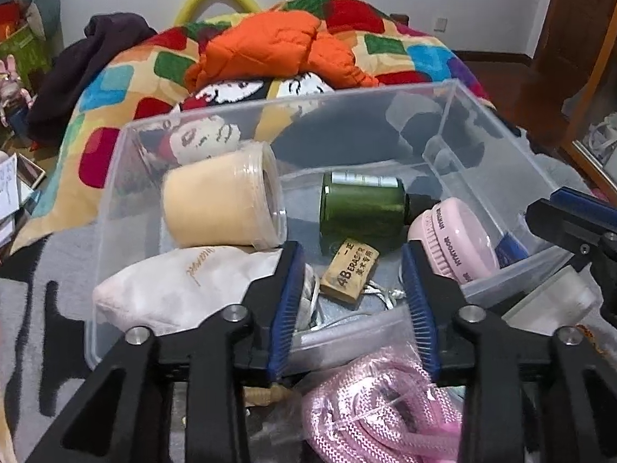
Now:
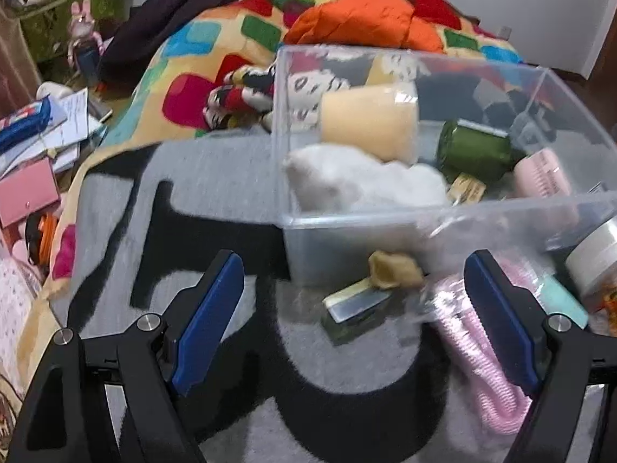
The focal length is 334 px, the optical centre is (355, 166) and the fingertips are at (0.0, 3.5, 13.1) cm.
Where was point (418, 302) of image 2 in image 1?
[286, 418]
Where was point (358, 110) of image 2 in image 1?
[199, 193]
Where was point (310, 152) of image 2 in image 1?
[118, 282]
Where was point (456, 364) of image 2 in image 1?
out of view
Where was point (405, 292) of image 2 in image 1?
[269, 408]
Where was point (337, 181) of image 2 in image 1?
[146, 317]
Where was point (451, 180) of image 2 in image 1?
[333, 251]
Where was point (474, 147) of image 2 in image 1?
[358, 206]
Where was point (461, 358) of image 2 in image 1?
out of view
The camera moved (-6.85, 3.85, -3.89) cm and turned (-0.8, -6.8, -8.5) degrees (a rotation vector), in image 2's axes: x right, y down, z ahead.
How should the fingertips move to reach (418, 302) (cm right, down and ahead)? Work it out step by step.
Match in image 1: (286, 418)
Lens distortion: too large to triangulate
Depth by eye ≈ 16.4 cm
Right of the camera ≈ 3.4 cm
Down from the camera ≈ 7.2 cm
Offset = (right, down, depth) - fingertips = (3.4, 7.2, 16.4) - (0.0, 3.5, 13.1) = (3.4, 3.7, 3.3) cm
Between the fingers? no
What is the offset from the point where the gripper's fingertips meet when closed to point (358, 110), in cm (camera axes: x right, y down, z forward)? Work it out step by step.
Match in image 1: (199, 193)
Lens distortion: too large to triangulate
Depth by eye ≈ 21.8 cm
Right of the camera = (x - centre x) · depth / focal length = (358 - 355) · 21.8 / 334 = 0.2 cm
Down from the camera = (y - centre y) · depth / focal length = (110 - 166) · 21.8 / 334 = -3.7 cm
Offset = (right, down, depth) - fingertips = (0.2, -3.7, 21.8) - (0.0, 3.5, 13.1) = (0.2, -7.2, 8.7) cm
Between the fingers? no
